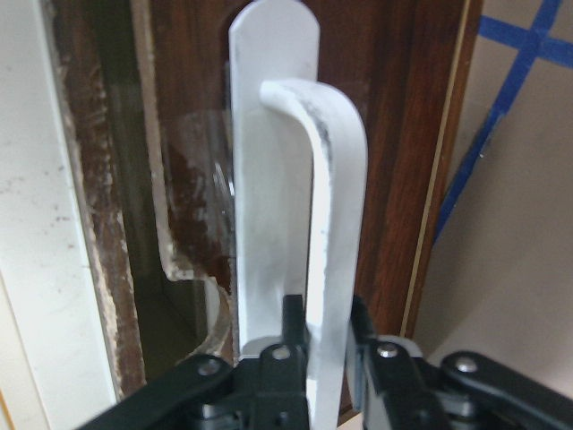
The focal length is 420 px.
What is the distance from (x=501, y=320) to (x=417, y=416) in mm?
206

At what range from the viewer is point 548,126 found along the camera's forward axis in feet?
0.69

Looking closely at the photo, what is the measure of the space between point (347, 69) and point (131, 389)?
0.553ft

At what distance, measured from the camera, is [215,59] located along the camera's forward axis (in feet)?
0.36

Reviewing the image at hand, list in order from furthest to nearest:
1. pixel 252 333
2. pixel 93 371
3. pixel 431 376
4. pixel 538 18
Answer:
1. pixel 538 18
2. pixel 93 371
3. pixel 252 333
4. pixel 431 376

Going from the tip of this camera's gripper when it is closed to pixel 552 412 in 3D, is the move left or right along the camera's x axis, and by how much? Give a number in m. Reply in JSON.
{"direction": "right", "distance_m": 0.042}

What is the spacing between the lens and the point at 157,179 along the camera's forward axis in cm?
11.8

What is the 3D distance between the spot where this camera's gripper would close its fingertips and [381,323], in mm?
136

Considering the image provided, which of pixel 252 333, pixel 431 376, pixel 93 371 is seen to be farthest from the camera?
pixel 93 371

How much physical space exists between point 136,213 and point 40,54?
0.192 feet

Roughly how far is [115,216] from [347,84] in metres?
0.11

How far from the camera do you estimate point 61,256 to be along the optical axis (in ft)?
0.49

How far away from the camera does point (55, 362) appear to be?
0.16m

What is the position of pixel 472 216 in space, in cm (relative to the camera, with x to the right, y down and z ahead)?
(10.9, 0.2, 25.5)

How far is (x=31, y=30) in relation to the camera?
120mm

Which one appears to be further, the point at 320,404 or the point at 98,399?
the point at 98,399

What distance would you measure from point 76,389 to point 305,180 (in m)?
0.13

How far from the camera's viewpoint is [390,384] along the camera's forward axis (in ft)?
0.30

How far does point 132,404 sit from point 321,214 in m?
0.06

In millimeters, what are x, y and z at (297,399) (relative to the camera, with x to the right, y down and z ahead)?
(1, 38, 84)

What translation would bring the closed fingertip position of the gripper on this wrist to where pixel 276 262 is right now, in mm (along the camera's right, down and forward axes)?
(-17, -22, -16)

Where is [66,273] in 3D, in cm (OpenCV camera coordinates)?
(-8.3, 2.2, 15.3)

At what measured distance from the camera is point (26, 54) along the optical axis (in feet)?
0.40

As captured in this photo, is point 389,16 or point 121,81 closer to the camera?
point 121,81

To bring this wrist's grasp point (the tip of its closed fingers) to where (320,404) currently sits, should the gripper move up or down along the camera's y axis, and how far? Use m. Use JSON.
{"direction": "down", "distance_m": 0.026}

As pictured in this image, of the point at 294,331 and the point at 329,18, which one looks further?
the point at 329,18

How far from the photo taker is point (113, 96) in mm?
134
